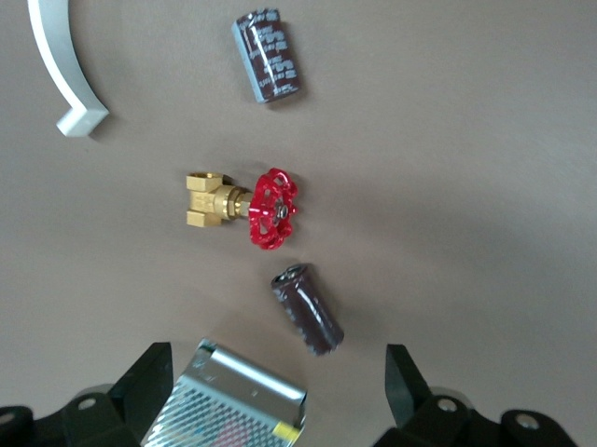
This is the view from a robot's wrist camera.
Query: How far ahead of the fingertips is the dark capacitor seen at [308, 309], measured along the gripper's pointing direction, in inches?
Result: 3.5 inches
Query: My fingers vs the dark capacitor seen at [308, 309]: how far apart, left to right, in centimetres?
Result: 1.5 centimetres right
